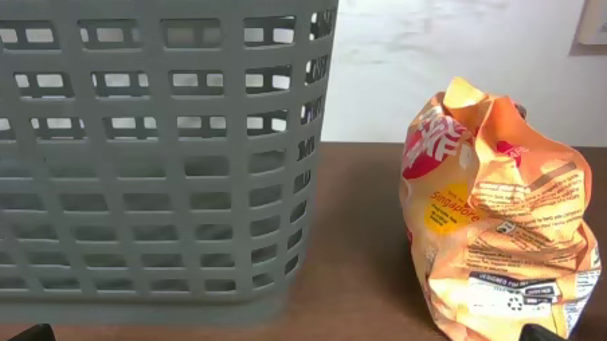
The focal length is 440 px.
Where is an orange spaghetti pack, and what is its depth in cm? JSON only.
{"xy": [493, 181], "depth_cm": 24.8}
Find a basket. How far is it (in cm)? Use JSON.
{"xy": [97, 77], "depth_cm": 20.8}
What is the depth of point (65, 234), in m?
0.264
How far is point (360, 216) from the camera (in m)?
0.452
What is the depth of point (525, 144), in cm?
24.9
